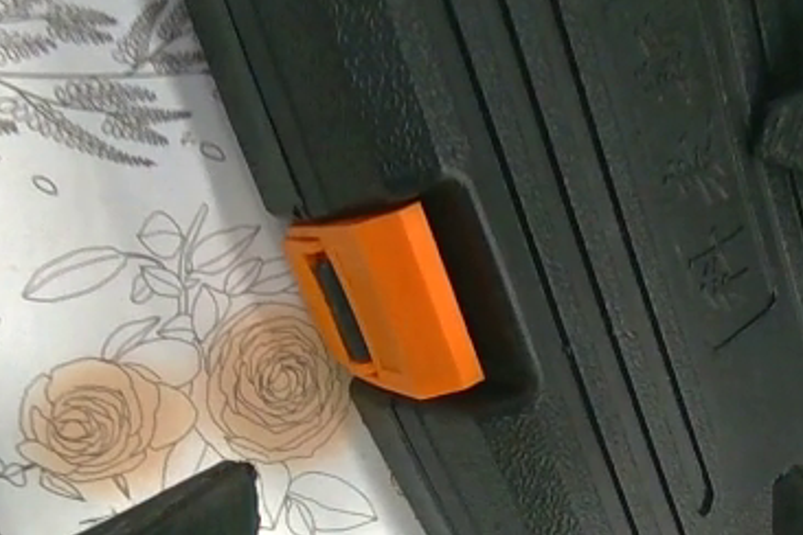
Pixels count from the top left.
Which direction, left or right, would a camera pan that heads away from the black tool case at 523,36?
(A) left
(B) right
(A)
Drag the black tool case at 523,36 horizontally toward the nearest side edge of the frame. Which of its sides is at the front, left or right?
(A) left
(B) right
(B)
